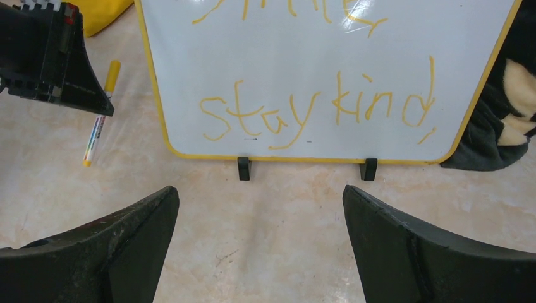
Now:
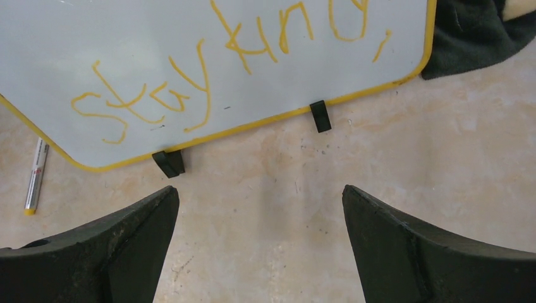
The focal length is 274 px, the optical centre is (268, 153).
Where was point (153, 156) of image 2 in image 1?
[239, 159]
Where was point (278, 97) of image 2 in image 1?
[347, 146]
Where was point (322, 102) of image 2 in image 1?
[375, 159]
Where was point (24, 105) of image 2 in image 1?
[166, 90]
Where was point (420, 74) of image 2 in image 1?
[441, 162]
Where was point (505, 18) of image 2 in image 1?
[499, 144]
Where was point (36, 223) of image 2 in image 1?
[98, 184]
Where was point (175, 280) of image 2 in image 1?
[216, 266]
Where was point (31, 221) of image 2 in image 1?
[94, 180]
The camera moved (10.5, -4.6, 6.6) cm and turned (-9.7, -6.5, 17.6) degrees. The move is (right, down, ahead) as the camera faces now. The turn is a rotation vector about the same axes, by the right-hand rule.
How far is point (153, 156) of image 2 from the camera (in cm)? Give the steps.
Same point in image 1: (239, 159)
Lens distortion: small
Without the rotation = (239, 159) rotated by (9.7, 6.5, -17.6) degrees = (266, 117)
Parallax in x = 266 - 153 = 113 px
Pixels from centre = 266 - 268 = -2 px
Depth = (focal length * move right - pixels from centre * move ahead) / parallax = (274 * 10.5 - (-2) * 6.6) / 113 = (2877 - (-13.2)) / 113 = 2890.2 / 113 = 25.6 cm
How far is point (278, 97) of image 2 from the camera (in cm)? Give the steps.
Same point in image 1: (347, 146)
Lens distortion: small
Without the rotation = (347, 146) rotated by (9.7, 6.5, -17.6) degrees = (371, 68)
Parallax in x = 371 - 278 = 93 px
Pixels from centre = 371 - 268 = 103 px
Depth = (focal length * move right - pixels from centre * move ahead) / parallax = (274 * 10.5 - 103 * 6.6) / 93 = (2877 - 679.8) / 93 = 2197.2 / 93 = 23.6 cm
